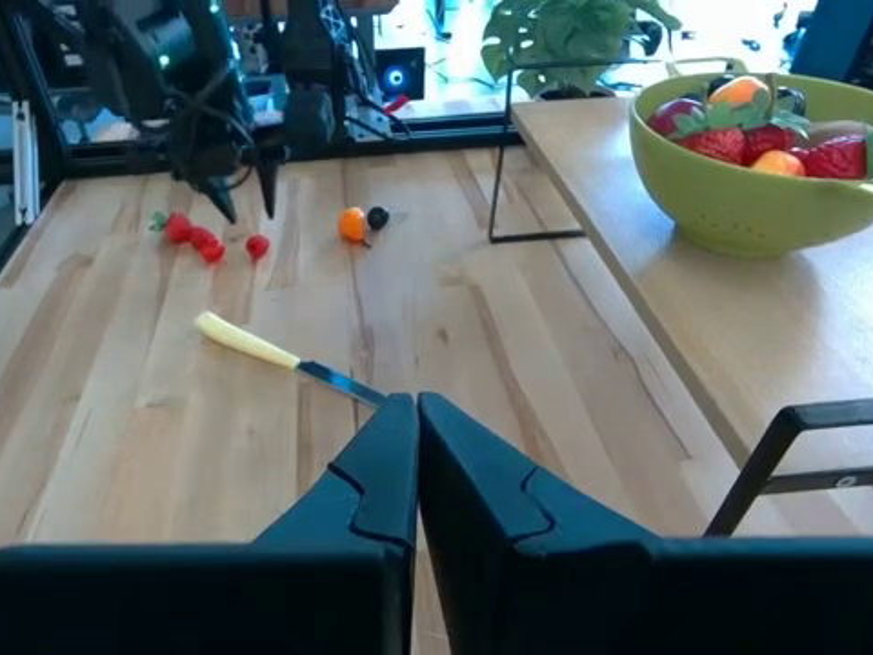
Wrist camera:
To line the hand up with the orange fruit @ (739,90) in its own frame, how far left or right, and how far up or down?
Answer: 186 mm to the right, 64 mm up
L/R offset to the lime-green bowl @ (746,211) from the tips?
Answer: 177 mm to the right
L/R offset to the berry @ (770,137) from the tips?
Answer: 190 mm to the right
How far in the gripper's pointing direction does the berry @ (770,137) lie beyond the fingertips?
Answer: 213 mm
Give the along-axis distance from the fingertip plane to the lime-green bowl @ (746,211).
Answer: 198 mm
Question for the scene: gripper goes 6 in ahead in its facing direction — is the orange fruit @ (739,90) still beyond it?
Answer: Yep
